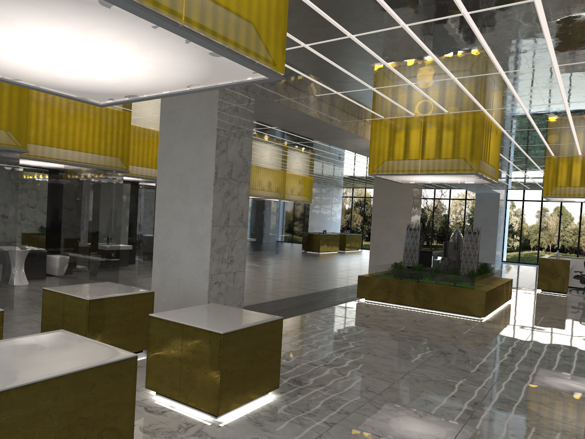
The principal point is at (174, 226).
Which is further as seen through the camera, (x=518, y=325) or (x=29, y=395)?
(x=518, y=325)

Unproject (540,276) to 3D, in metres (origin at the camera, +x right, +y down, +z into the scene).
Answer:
(15.98, 2.18, 21.26)

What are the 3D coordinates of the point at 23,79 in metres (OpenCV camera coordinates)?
(-1.86, -1.83, 6.06)

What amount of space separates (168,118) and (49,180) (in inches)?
324

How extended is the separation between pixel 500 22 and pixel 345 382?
6.26m

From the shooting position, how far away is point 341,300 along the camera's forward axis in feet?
52.8

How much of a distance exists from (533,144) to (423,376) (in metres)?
14.8

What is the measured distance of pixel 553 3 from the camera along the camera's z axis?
275 inches

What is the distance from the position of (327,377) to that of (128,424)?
4439 mm

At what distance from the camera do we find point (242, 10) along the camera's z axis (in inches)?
184

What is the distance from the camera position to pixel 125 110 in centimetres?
1617

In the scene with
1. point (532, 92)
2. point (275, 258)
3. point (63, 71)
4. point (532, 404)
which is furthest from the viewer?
point (275, 258)

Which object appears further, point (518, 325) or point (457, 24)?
point (518, 325)

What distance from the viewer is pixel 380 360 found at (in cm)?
930

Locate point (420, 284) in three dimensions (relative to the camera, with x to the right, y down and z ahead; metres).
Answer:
(7.54, 1.78, 14.96)

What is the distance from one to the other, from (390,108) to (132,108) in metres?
7.82

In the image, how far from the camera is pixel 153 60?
16.4 ft

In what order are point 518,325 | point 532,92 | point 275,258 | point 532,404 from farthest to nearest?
point 275,258 > point 518,325 > point 532,92 > point 532,404

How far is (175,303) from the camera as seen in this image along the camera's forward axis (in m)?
10.6

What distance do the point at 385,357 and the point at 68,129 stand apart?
34.3 ft

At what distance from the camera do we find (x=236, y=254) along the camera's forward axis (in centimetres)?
1074

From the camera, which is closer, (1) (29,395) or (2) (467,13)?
(1) (29,395)

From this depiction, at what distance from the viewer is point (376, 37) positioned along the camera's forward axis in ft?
28.4
